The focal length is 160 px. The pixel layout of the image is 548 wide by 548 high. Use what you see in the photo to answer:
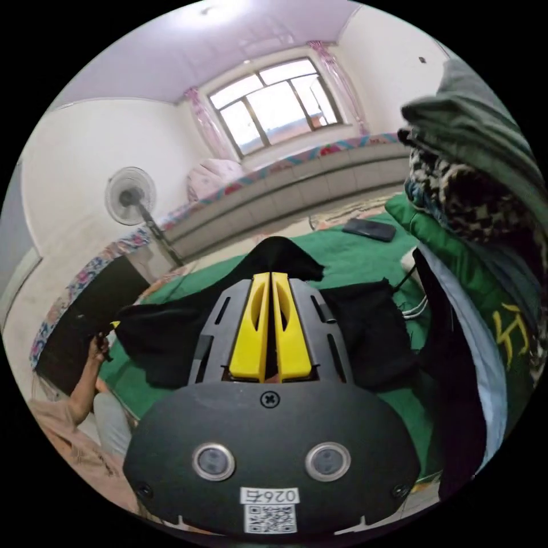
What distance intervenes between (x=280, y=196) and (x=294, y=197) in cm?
11.9

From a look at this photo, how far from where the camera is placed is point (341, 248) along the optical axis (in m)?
0.539

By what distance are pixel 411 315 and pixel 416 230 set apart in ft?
0.609

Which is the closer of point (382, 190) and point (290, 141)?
point (382, 190)

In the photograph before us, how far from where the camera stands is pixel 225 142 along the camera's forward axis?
225.8 centimetres

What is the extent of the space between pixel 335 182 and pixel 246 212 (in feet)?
2.651

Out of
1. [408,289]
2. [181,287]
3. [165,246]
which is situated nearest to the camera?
[408,289]

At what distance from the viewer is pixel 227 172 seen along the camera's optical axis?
208.0 cm

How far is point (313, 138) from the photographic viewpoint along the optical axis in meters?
2.149

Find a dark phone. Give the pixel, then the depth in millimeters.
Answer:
[370,229], 531 millimeters

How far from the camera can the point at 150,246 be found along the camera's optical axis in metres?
1.447

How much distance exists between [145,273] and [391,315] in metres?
1.894

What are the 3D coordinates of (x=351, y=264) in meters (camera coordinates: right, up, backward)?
(0.237, 0.047, -0.467)

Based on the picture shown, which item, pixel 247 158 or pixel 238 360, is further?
pixel 247 158

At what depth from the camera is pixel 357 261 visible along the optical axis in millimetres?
465

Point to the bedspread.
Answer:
(354, 257)

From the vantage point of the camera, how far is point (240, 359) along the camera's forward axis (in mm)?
65

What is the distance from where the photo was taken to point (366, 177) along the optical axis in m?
1.053

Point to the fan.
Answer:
(131, 197)

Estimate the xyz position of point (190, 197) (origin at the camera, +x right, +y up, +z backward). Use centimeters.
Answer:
(-124.6, 122.0, -202.7)

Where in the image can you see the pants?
[365,331]
